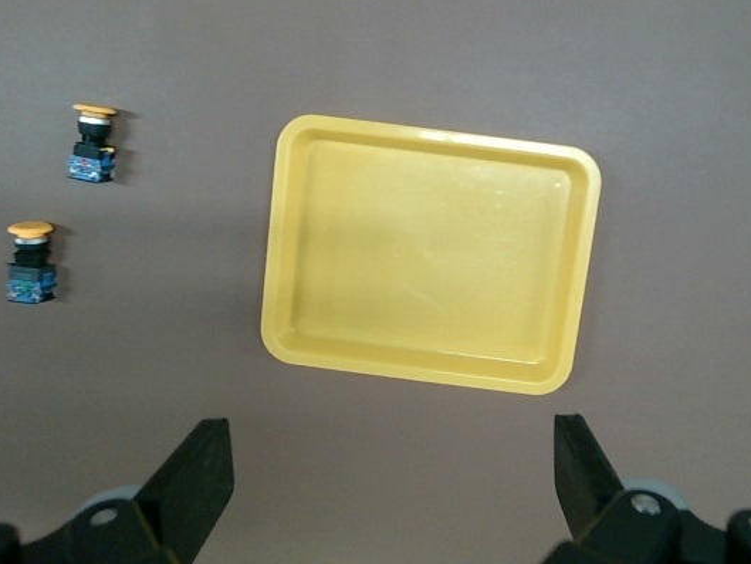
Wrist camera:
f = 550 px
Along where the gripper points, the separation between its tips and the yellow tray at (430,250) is 43.3 cm.
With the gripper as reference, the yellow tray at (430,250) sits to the right.
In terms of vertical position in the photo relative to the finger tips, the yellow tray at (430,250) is further up.
